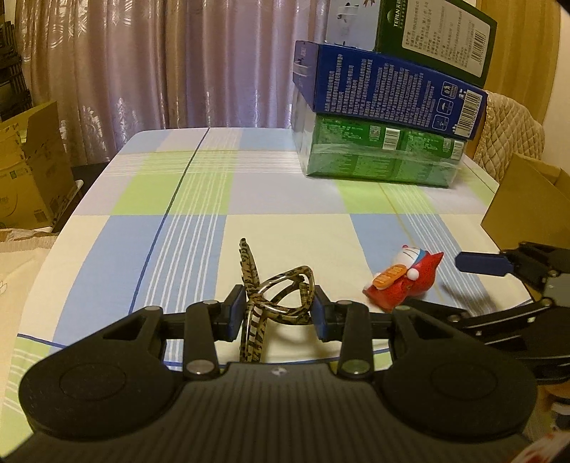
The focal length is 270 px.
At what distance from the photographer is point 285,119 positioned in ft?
4.277

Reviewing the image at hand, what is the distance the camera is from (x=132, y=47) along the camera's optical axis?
0.927m

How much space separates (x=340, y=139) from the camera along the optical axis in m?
0.335

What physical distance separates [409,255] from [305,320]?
125 millimetres

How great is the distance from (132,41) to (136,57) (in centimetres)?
9.5

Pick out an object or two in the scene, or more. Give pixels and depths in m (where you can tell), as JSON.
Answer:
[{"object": "tabletop", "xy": [285, 228], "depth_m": 0.291}, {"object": "hair clip", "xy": [276, 295]}, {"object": "cardboard box", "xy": [530, 203]}]

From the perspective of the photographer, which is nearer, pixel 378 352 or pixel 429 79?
pixel 378 352

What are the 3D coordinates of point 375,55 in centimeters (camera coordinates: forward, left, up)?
(26.0, -11.7, 20.8)

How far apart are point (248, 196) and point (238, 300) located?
0.725 feet

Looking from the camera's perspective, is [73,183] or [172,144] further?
[73,183]

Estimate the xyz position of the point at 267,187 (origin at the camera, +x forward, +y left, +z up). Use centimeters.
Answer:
(34.9, 1.5, 5.2)

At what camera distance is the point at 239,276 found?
236 mm

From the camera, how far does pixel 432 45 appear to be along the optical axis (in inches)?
9.68

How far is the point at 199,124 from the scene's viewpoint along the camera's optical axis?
48.80 inches

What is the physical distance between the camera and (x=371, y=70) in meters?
0.273

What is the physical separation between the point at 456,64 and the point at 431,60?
4.6 cm

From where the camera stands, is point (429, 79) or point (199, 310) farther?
point (429, 79)

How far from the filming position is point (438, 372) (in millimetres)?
51
